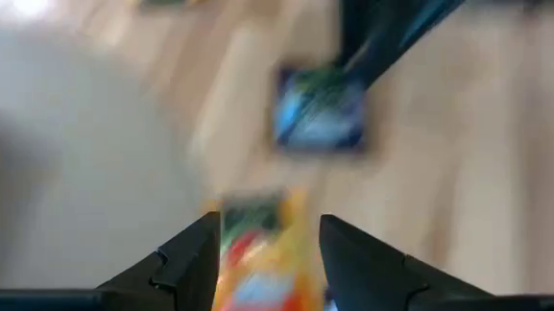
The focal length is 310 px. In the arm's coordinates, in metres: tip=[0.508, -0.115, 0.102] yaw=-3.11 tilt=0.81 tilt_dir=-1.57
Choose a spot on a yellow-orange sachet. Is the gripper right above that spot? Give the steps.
Yellow-orange sachet: at (262, 274)
Going straight down, the gripper lands at: (262, 269)
Error right in the image ≈ 0.001 m
Error up in the image ≈ -0.003 m
Image right, in the arm's axes = (cos(yaw), sin(yaw)) = (cos(-3.11), sin(-3.11)) = (-1.000, -0.032)
Image up, in the arm's axes = (-sin(yaw), cos(yaw)) = (0.032, -1.000)
Move = error right × image right + error up × image up = 0.001 × (-1.000, -0.032) + (-0.003) × (0.032, -1.000) = (-0.001, 0.003) m
New position = tip + move = (0.508, -0.115) + (-0.001, 0.003) = (0.507, -0.112) m
Distance to move = √((-0.001)² + 0.003²) = 0.003 m
Lined up (within 0.02 m)? 0.003 < 0.02, so yes
